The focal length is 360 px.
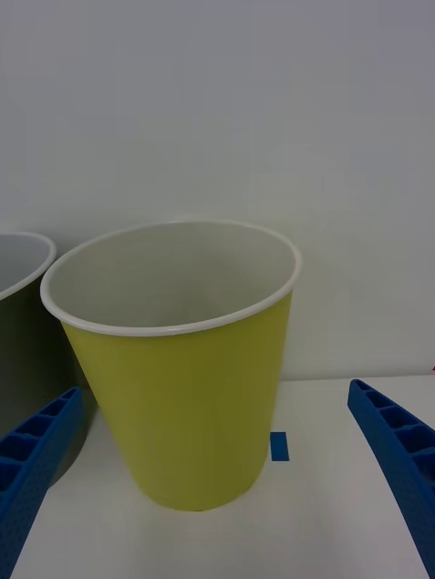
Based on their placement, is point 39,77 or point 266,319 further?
point 39,77

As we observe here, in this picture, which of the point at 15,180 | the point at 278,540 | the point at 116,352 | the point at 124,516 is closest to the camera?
the point at 116,352

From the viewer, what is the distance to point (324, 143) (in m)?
0.348

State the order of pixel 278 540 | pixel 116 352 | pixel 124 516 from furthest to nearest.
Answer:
pixel 124 516 > pixel 278 540 > pixel 116 352

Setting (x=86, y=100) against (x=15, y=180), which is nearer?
(x=86, y=100)

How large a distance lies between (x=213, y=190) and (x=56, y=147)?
16.3cm

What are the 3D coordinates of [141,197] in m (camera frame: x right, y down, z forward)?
(-0.079, -0.097, 0.376)

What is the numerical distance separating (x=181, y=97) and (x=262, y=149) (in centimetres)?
9.0

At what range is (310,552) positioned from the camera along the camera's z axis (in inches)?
11.84

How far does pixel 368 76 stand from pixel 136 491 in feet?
1.488

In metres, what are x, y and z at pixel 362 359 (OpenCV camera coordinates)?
(0.192, 0.093, 0.473)

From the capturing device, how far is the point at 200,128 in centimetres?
34.3

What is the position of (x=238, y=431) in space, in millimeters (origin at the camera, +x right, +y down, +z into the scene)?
(17, 114, 285)

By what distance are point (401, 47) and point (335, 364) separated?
1.151 feet

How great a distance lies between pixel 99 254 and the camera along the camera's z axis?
0.348 metres

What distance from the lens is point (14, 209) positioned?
38.5 cm

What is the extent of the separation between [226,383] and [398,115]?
0.969ft

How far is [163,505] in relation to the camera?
0.339 metres

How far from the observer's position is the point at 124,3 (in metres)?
0.299

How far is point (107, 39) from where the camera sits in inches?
12.29

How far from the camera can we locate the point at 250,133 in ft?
1.130

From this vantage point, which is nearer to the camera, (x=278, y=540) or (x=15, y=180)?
(x=278, y=540)

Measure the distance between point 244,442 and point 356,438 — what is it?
6.64 inches
